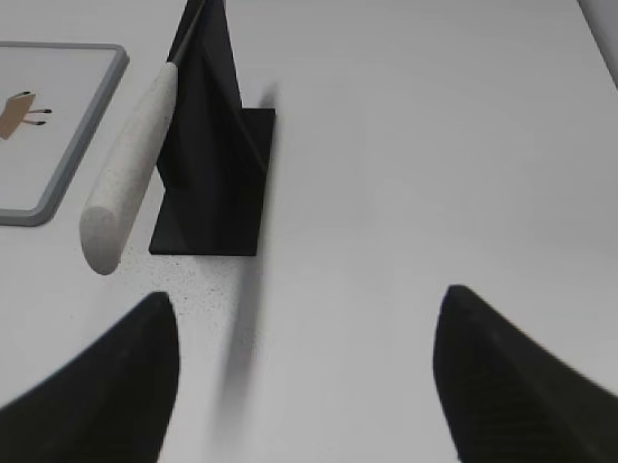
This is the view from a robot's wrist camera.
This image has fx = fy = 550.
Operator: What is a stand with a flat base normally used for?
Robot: It is normally used to hold something up or keep it upright on a surface.
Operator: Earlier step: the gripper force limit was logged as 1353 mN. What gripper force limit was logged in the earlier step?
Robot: The logged gripper force limit was 1353 mN.
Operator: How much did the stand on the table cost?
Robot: The photo doesn't show what the stand cost, so I can't tell.
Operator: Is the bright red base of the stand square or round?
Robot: The base is black, not red, and looks rectangular.
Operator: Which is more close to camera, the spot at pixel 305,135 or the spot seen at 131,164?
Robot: It's the spot seen at 131,164.
